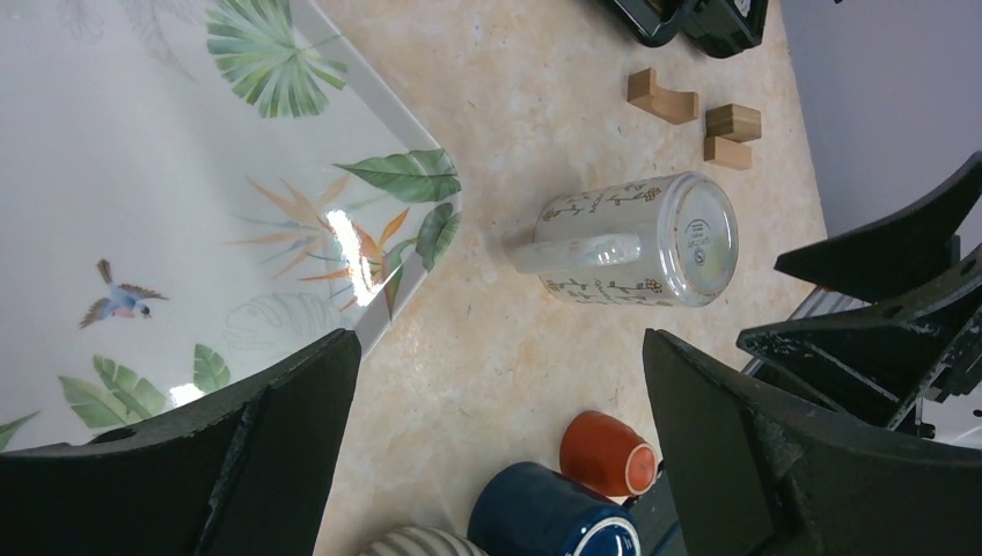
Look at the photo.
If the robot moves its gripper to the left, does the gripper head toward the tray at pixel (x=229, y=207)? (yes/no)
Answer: yes
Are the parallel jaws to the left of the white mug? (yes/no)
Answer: yes
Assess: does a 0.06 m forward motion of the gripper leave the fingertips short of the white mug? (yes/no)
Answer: yes
